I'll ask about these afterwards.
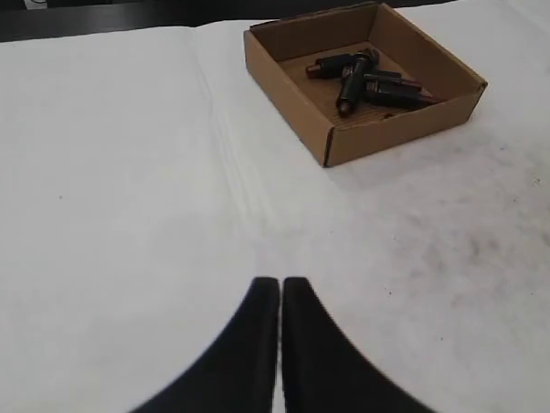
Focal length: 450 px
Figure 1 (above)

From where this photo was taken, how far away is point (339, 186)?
I'd say 13.2 inches.
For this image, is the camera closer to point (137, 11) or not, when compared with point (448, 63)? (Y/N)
N
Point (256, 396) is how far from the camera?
It's 2.7 inches away.
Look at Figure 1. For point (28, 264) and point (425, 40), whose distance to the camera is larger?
Probably point (425, 40).
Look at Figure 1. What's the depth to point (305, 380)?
Roughly 2.9 inches from the viewpoint.
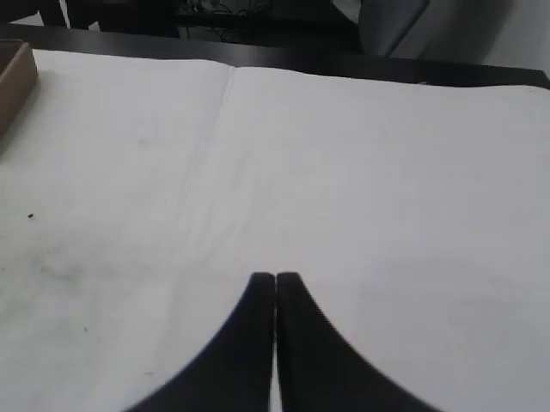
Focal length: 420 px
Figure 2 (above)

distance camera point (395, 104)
Point (395, 104) sits about 18.5 inches away.
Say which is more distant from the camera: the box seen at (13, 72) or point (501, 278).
The box seen at (13, 72) is farther.
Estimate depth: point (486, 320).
Roughly 11.3 inches from the viewpoint.
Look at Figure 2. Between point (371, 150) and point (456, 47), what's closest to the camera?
Point (371, 150) is nearer.
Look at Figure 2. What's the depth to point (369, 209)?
About 13.9 inches from the camera.
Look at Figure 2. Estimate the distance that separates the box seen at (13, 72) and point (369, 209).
Somewhere around 14.4 inches.
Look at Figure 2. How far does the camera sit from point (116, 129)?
It's about 16.2 inches away.
